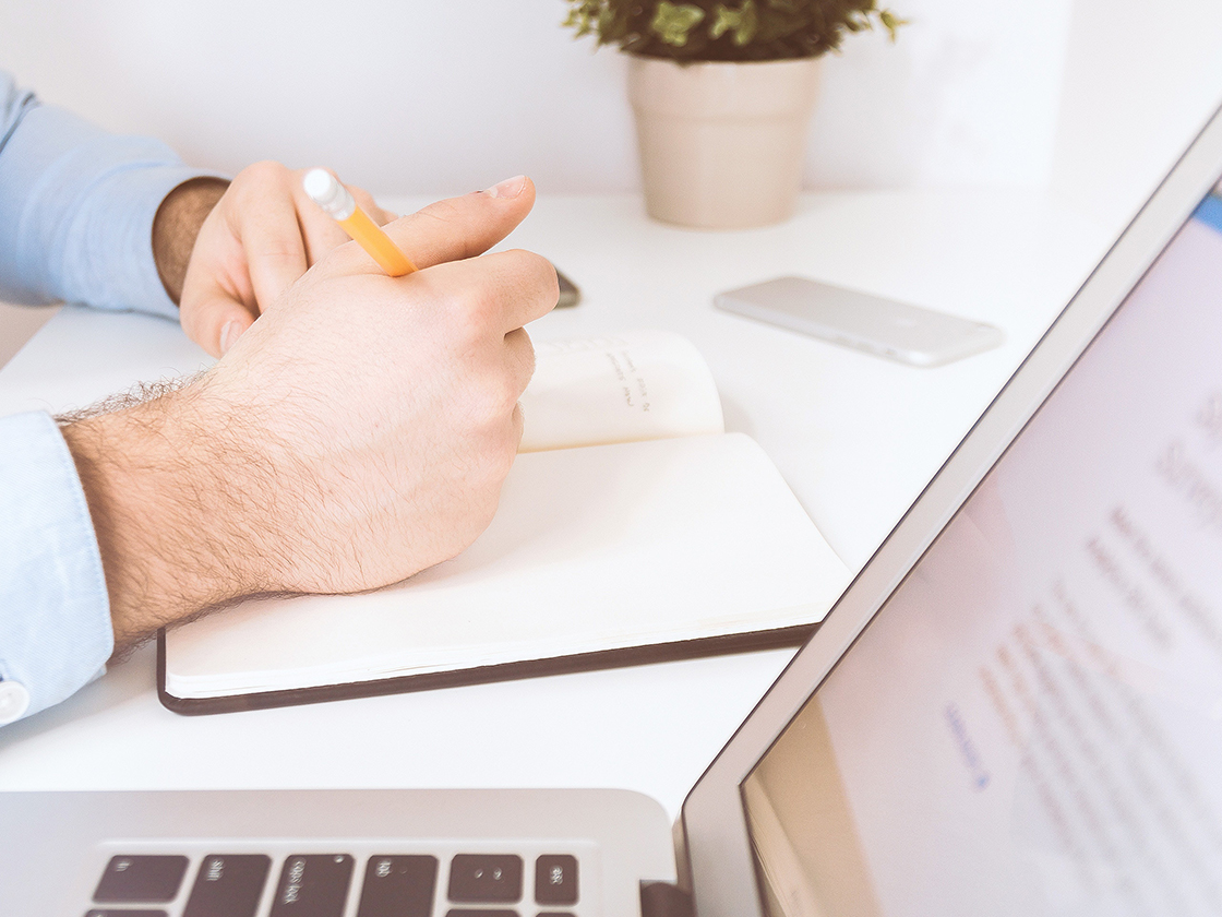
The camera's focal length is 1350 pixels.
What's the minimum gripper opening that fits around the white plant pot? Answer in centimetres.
about 9.5cm

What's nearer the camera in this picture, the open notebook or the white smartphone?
the open notebook

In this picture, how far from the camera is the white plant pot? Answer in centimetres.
about 74.2cm

